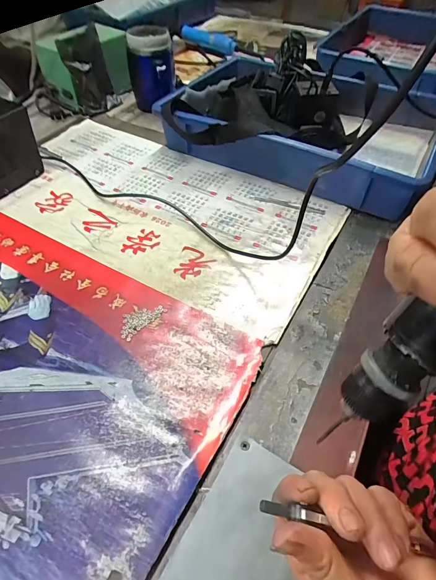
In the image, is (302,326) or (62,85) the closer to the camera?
(302,326)

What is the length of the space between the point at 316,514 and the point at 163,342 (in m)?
0.22

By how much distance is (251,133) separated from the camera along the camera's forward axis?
49.4 centimetres

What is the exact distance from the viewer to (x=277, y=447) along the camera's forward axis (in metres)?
0.30

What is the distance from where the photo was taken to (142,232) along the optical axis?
475 millimetres

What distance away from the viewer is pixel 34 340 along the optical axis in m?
0.37

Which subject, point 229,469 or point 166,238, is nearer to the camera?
point 229,469

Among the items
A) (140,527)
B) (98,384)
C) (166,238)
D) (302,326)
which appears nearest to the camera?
(140,527)

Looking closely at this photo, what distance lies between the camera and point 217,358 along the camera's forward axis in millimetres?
354

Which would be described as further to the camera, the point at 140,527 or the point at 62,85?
the point at 62,85

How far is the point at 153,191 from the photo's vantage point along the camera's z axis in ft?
1.73

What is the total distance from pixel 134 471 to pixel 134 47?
0.66 meters

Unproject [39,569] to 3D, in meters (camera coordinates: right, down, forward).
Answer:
(-0.128, 0.201, 0.248)

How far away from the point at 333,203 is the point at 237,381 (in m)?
0.31

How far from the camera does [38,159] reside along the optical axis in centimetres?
53.9

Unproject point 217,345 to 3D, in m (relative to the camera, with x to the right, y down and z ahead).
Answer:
(0.000, 0.058, 0.363)

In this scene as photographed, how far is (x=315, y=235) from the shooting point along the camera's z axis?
46.9cm

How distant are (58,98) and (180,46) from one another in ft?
1.27

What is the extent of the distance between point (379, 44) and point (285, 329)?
3.448 ft

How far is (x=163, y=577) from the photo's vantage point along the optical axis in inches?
9.41

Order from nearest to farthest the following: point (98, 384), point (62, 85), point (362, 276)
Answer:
point (98, 384) → point (362, 276) → point (62, 85)

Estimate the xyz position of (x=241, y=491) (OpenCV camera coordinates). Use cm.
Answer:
(1.8, 15.9, 27.3)

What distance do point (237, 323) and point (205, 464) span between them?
0.15 meters
